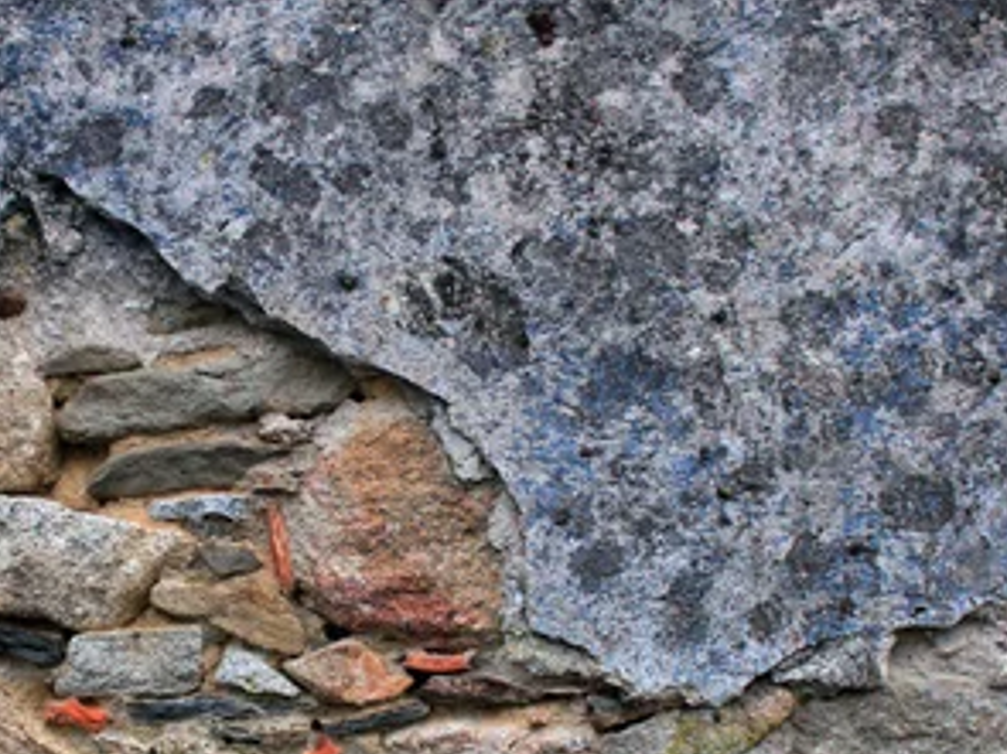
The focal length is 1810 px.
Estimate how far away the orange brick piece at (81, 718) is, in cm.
212.5
